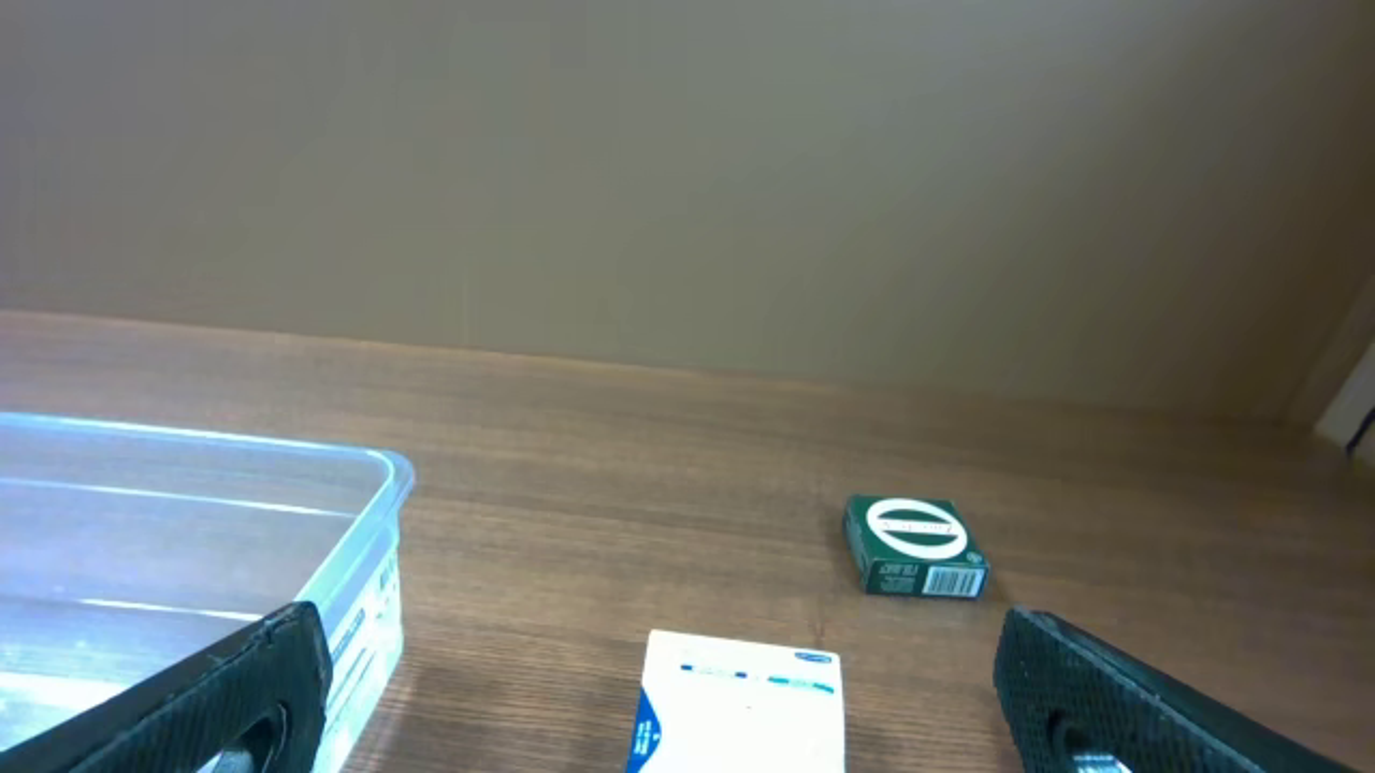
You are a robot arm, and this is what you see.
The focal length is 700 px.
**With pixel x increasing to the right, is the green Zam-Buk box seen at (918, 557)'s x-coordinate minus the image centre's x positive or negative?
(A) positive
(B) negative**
A

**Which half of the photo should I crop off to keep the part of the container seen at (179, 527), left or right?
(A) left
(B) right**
B

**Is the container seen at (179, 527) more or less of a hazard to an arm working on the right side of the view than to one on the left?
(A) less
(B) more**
A

